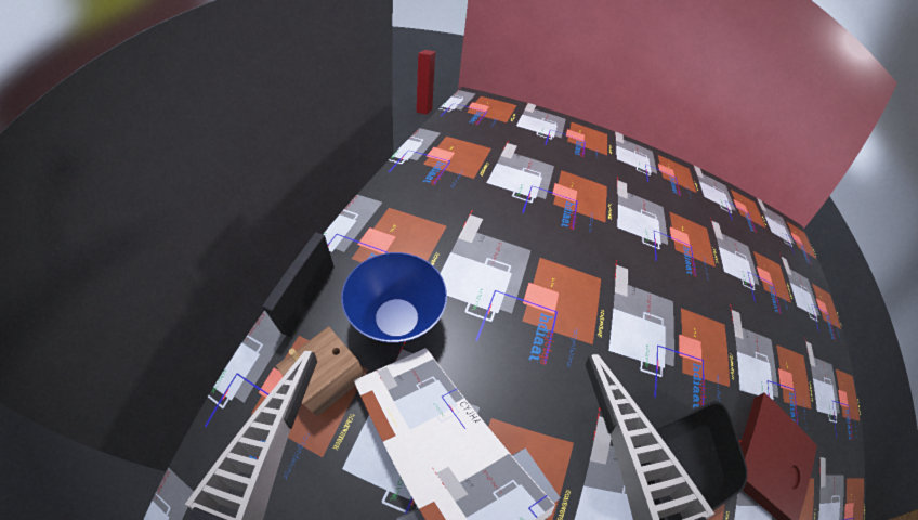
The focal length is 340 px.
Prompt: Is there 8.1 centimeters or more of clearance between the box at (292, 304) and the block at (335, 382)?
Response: nope

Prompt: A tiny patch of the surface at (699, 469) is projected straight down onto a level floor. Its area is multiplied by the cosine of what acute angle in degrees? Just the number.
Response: 0

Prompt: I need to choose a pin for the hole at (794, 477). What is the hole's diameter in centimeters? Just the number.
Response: 3.8

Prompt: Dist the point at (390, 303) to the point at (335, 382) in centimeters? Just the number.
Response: 13.3

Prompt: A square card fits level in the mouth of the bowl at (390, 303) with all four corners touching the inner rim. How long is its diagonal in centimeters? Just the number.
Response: 11.4

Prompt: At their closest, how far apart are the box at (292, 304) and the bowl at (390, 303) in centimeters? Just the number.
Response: 5.7

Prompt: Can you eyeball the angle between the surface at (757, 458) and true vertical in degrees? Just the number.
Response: 90

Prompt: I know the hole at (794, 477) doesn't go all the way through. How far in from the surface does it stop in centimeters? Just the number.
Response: 0.5

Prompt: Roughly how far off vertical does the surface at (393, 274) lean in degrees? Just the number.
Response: 31

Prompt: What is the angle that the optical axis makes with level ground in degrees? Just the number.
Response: 51

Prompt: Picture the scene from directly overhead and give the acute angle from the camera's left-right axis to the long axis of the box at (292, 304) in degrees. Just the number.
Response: 72

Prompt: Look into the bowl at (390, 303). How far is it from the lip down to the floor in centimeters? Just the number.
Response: 5.3

